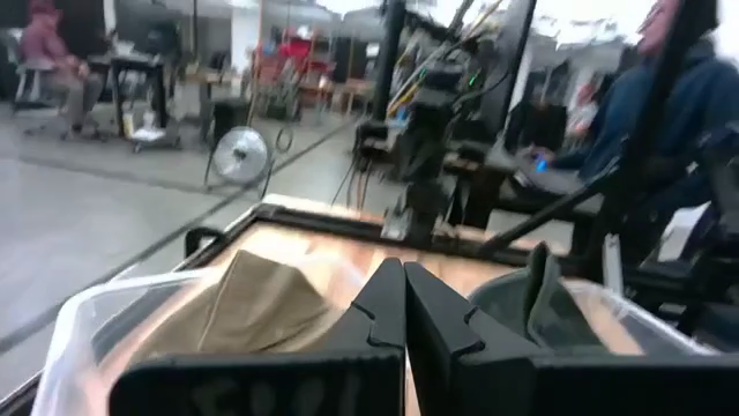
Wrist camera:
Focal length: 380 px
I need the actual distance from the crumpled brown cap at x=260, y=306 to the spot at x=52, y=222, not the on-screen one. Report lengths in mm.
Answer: About 2209 mm.
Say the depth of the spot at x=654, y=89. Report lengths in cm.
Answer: About 63.5 cm.
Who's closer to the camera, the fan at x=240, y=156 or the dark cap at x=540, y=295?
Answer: The dark cap.
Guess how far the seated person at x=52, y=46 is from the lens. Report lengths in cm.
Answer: About 323.0 cm.
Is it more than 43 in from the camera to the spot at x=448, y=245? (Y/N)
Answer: N.
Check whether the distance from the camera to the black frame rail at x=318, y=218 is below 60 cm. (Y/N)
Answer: N.
